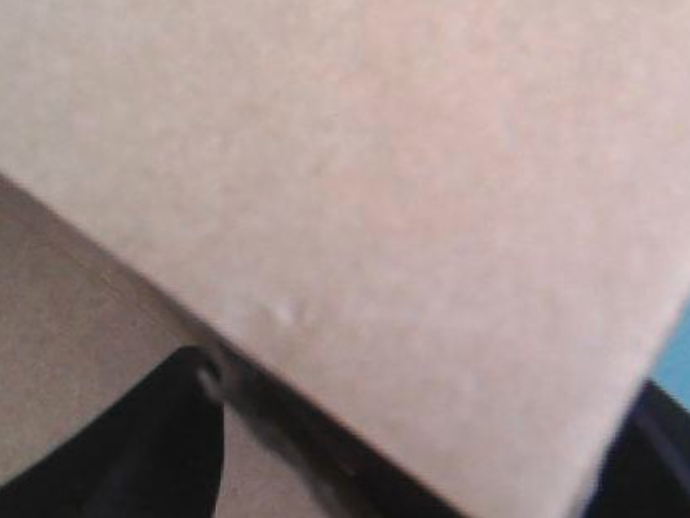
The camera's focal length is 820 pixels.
1. How far is the spot at pixel (x=156, y=474) from where the picture was taken, in metres?
0.096
2. What's the range from the camera to the spot at pixel (x=40, y=233), in metres?
0.292
3. For this image, determine the depth of the spot at pixel (x=193, y=369). Give it in metres.
0.112
4. i need the depth for the spot at pixel (x=34, y=392)
Give it in metres.
0.282
5. Give me the range from the camera to the spot at pixel (x=87, y=339). Give it in metres.
0.282
